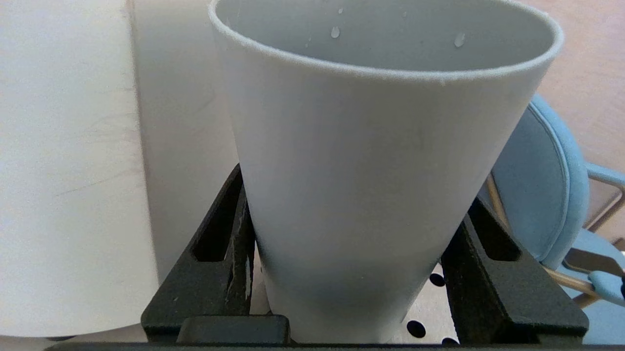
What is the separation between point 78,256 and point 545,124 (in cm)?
88.3

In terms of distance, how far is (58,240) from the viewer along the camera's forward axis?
11.6 cm

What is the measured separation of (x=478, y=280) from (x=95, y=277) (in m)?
0.143

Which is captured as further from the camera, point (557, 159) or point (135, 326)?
point (557, 159)

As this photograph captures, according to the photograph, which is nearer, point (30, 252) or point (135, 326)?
point (30, 252)

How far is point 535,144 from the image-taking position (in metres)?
0.738

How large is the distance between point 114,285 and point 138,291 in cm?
1.0

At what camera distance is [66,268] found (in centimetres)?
12.6

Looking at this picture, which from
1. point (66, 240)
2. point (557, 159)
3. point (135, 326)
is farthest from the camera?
point (557, 159)

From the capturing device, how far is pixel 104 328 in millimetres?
151

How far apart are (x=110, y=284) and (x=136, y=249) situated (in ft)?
0.082

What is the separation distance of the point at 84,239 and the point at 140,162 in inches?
1.58

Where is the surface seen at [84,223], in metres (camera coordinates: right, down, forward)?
(-0.081, 0.016, 0.114)

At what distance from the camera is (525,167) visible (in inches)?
30.11

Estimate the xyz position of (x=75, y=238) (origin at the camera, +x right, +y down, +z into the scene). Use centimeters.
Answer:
(-8.6, 2.2, 11.7)

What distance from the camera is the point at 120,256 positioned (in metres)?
0.128

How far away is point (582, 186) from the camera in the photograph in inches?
22.92

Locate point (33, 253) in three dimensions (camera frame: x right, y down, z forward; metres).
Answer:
(-0.103, 0.029, 0.119)

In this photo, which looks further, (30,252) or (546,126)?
(546,126)

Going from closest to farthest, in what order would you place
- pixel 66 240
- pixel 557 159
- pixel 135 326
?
pixel 66 240 < pixel 135 326 < pixel 557 159

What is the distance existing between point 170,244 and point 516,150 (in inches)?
36.50

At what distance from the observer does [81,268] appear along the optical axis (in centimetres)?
12.8

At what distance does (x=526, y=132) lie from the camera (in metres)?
0.800
